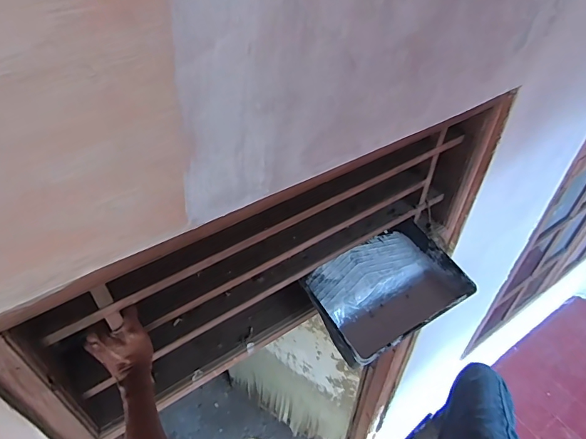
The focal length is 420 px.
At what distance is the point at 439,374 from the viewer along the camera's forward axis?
6.534ft

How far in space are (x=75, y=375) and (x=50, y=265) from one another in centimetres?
26.4

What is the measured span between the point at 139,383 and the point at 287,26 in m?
0.439

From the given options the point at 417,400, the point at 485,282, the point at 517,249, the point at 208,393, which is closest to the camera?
the point at 517,249

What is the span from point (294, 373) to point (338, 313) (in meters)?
1.250

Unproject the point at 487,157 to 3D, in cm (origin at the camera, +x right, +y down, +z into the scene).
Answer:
(36.4, -11.7, 79.1)

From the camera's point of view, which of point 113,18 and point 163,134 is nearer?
point 113,18

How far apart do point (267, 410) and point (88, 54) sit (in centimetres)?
241.9

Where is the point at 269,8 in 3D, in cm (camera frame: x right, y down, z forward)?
(-1.9, -17.1, 34.3)

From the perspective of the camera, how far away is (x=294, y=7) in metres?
0.355

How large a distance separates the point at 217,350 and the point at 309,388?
1338mm

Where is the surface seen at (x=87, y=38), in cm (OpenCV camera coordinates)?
(-13.6, -12.0, 27.9)

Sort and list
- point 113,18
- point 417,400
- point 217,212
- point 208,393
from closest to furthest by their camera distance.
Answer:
point 113,18
point 217,212
point 417,400
point 208,393

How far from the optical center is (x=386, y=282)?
0.811m

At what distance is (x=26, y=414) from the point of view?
47.5cm

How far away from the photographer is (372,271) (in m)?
0.814

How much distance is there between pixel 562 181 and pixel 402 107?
0.968 metres

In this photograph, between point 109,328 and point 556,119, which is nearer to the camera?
point 109,328

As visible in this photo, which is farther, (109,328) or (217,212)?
(109,328)

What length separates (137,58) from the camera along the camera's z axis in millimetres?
307

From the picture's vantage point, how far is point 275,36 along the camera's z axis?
0.361 meters

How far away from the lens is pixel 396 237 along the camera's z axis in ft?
2.838

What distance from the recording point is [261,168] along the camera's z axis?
449 millimetres
